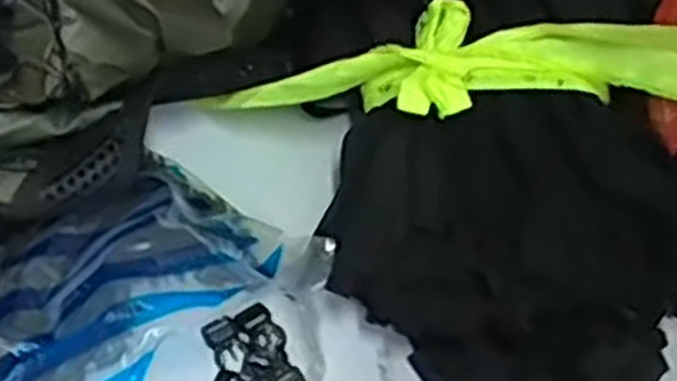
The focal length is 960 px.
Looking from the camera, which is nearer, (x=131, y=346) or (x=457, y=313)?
(x=131, y=346)

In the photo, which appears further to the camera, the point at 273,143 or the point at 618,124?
the point at 273,143

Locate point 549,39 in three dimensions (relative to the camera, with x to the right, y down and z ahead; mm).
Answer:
(127, -91, 576)

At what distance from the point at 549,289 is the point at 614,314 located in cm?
4.8

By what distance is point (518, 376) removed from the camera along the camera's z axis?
1.834 ft

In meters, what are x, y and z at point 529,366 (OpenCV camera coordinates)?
(0.111, 0.103, 0.559)

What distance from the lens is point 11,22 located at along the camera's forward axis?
584mm

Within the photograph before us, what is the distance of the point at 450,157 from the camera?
566 millimetres

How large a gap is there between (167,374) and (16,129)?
0.190 meters

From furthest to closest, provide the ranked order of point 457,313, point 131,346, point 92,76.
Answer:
point 92,76, point 457,313, point 131,346

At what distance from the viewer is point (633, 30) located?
0.556 meters

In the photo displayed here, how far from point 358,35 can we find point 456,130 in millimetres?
137

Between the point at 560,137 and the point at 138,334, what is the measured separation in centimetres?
27.7

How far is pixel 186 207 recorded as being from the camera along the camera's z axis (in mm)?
616

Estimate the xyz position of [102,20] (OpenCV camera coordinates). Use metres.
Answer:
(-0.147, -0.106, 0.602)

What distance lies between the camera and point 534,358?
0.558 meters

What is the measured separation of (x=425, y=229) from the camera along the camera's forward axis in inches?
21.76

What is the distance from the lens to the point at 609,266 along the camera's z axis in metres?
0.566

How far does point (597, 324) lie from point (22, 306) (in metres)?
0.329

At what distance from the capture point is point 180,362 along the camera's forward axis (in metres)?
0.589

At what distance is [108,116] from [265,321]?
161 millimetres

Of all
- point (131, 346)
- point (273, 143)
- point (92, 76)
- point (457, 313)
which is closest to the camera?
point (131, 346)
